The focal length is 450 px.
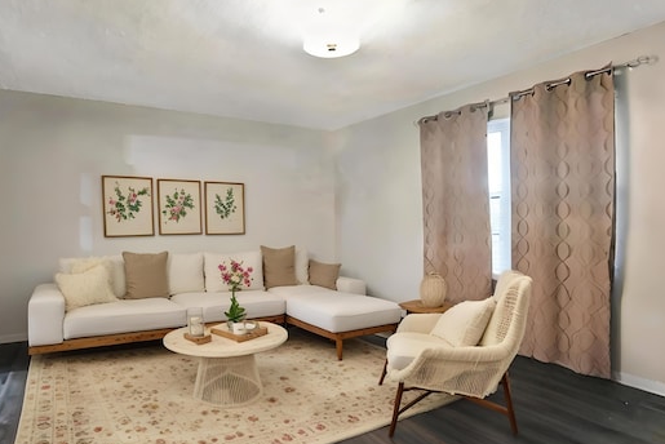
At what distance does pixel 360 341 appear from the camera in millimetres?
4336

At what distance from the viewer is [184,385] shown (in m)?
3.16

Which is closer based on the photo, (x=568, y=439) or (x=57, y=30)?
(x=568, y=439)

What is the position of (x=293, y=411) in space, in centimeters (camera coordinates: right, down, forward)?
(-23, 114, 270)

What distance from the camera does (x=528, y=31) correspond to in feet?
9.81

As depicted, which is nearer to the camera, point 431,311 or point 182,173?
point 431,311

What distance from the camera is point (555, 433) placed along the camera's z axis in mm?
2372

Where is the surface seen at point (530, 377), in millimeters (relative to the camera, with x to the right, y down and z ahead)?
(1424, 1120, 3195)

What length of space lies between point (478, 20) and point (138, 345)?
398cm

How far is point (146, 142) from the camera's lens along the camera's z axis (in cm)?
499

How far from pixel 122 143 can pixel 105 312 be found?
6.47 ft

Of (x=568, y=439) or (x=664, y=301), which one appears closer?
(x=568, y=439)

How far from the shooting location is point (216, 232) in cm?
538

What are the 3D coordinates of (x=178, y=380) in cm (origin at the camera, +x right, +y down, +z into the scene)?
(-111, 115, 327)

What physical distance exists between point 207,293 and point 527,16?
3776 mm

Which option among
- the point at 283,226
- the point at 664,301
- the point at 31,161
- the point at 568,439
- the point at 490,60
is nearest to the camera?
the point at 568,439

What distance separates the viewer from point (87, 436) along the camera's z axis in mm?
2390

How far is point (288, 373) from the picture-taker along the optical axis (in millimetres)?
3383

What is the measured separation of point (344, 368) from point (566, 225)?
200 centimetres

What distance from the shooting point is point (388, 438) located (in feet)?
7.69

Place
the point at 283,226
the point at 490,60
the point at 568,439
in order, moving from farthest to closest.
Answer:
the point at 283,226
the point at 490,60
the point at 568,439

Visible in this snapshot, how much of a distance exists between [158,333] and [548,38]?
3880 mm

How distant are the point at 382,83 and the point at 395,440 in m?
3.02
